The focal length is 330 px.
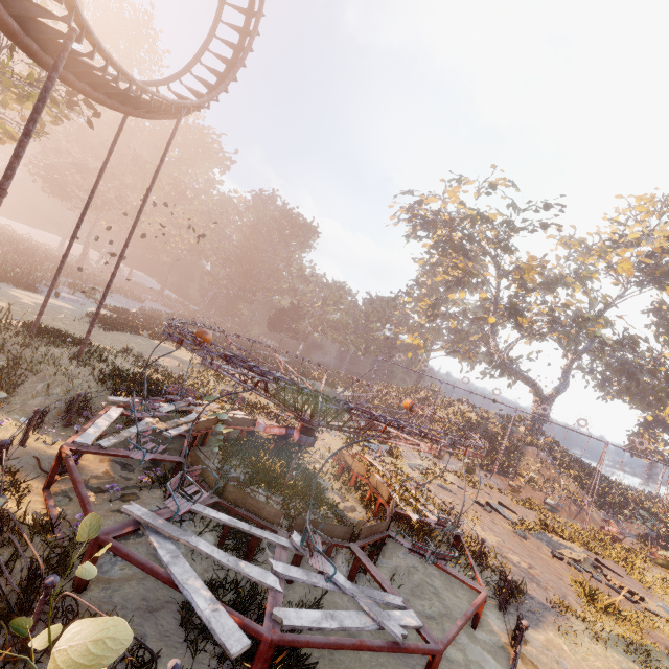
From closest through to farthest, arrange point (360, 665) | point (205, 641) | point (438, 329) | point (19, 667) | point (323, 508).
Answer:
point (19, 667)
point (205, 641)
point (360, 665)
point (323, 508)
point (438, 329)

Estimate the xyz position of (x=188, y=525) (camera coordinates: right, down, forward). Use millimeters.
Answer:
(-3363, 4400, 7715)

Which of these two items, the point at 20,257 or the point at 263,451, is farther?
the point at 20,257

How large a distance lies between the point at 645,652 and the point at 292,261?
71.9m

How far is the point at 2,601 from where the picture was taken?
4516mm

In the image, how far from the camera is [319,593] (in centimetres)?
782

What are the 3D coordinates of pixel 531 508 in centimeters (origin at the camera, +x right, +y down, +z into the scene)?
(1318, 1164, 2238)

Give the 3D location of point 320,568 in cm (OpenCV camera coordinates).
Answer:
(-24, 396, 566)

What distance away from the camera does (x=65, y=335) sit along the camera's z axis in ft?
52.5

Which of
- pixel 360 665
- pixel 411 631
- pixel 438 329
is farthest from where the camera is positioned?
pixel 438 329

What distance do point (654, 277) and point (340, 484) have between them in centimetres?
4880

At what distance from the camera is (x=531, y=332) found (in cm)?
3412

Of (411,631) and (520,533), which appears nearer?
(411,631)

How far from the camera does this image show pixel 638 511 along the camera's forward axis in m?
33.2

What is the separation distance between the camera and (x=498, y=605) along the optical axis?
9500 millimetres

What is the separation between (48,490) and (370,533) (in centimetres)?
751

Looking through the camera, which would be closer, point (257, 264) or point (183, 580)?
point (183, 580)

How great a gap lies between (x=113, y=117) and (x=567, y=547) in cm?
7197

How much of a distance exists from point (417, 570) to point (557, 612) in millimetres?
4497

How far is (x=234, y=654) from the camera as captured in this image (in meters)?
4.32

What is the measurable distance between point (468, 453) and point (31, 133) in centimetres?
1261

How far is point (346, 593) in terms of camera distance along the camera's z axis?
616cm

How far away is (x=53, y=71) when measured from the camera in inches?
290
